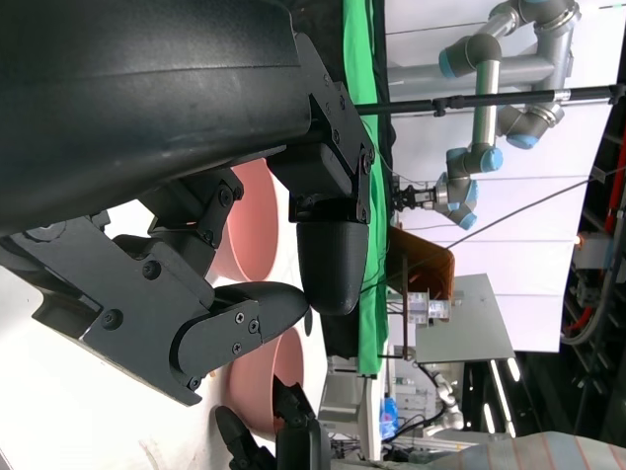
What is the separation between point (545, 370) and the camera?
479.2 centimetres

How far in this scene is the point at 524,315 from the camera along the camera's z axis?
2.41 meters

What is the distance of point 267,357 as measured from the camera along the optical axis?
1.226 ft

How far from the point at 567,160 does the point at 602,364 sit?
3.18 metres

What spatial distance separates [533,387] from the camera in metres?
5.02

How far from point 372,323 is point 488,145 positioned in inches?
27.45

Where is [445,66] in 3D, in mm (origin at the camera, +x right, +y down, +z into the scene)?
(497, -631, 1449)

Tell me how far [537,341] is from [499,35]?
1.89 meters

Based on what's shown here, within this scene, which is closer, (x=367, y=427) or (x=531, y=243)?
(x=367, y=427)

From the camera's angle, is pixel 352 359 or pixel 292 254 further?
pixel 352 359

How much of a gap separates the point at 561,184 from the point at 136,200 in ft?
7.46

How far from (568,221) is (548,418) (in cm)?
365.2

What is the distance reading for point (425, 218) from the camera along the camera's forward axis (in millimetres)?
2080

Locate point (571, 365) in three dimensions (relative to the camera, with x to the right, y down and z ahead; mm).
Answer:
(3149, 1599, 4683)

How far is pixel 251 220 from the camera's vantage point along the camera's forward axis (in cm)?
37.1

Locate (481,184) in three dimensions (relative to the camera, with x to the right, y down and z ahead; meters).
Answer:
(0.913, -0.276, 2.103)

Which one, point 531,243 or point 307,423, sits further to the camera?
point 531,243

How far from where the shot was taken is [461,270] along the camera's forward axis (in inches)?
92.80

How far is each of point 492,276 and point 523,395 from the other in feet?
12.14

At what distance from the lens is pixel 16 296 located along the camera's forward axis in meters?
0.18

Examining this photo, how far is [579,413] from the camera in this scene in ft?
13.42

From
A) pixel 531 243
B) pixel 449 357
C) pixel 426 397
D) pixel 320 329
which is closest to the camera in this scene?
pixel 320 329

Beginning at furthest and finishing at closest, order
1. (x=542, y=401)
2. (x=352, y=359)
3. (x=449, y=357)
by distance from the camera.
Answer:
1. (x=542, y=401)
2. (x=449, y=357)
3. (x=352, y=359)
